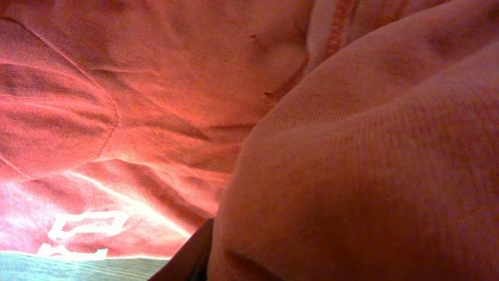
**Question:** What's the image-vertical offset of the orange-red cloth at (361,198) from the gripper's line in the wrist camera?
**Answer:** I'd say 27 mm up.

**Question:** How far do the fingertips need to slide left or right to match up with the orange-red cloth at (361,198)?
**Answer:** 32 mm to the right or so.

